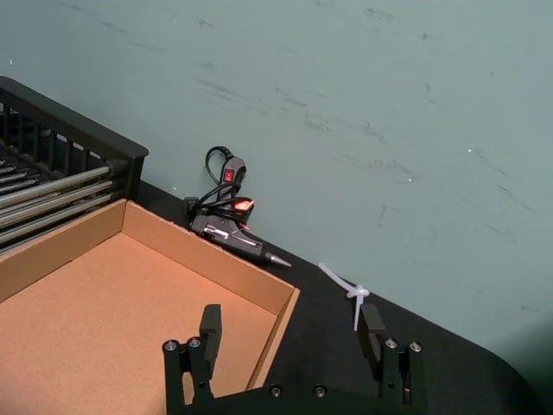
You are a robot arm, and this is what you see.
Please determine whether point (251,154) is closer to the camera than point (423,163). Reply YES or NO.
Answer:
NO.
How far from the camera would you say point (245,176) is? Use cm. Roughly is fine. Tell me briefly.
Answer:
Approximately 42 cm.
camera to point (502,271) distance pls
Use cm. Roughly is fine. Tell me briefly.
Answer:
37 cm or so.
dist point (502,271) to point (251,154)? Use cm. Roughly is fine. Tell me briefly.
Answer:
Somewhere around 31 cm.
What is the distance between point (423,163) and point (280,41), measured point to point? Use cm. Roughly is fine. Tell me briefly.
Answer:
About 20 cm.
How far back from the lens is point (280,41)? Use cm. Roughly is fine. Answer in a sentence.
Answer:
It's about 36 cm away.
